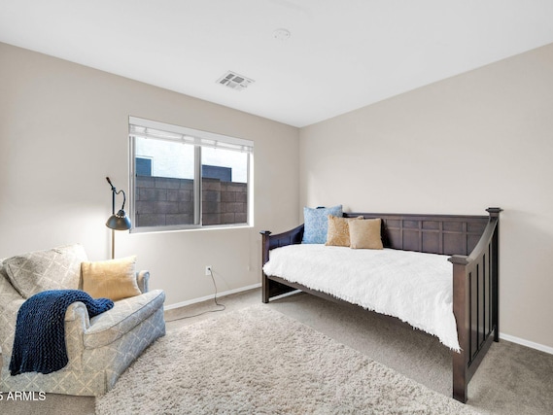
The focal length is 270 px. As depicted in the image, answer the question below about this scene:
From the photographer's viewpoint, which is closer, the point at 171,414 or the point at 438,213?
the point at 171,414

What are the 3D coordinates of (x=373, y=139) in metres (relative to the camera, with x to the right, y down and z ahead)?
(1.20, -0.83, 3.22)

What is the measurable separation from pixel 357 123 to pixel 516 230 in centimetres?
204

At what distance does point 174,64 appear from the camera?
7.96 ft

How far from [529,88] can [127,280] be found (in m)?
3.58

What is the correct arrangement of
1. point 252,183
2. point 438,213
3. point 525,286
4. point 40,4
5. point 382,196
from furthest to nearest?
point 252,183
point 382,196
point 438,213
point 525,286
point 40,4

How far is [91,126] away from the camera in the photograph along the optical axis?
253 centimetres

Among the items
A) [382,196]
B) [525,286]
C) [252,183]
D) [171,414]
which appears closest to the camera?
[171,414]

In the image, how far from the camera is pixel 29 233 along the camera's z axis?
7.41ft

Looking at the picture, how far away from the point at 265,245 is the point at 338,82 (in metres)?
1.94

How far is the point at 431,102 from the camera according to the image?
269 cm

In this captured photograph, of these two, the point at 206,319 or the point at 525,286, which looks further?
the point at 206,319

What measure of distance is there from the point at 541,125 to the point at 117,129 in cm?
370

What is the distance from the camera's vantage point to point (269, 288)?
3.15 m

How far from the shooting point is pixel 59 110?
2.38 m

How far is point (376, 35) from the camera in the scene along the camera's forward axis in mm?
1946

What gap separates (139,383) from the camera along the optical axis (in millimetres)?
1708

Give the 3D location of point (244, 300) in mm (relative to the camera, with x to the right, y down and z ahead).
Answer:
(-373, 1110, 3188)

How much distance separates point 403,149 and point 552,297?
179cm

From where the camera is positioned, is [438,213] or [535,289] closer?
[535,289]

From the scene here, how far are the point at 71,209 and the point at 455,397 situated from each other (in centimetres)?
320

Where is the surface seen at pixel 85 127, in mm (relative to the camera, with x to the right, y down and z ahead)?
(-1736, -726, 2499)

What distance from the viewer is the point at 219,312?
112 inches
